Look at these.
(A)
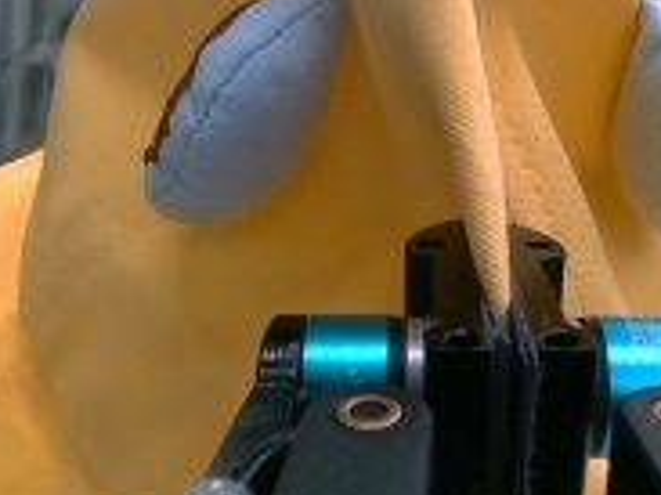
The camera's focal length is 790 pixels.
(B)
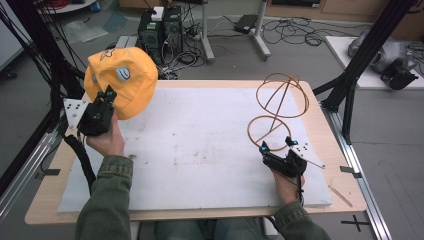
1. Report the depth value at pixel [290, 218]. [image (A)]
15.5 cm
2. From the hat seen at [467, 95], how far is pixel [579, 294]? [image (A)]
5.0 cm
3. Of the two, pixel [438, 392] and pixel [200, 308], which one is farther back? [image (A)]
Pixel [200, 308]
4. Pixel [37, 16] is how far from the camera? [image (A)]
309.9 cm
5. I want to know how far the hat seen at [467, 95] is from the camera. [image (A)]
9.9 cm
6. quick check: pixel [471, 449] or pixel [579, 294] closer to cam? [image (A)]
Pixel [471, 449]
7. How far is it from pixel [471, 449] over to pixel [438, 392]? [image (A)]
0.8 cm
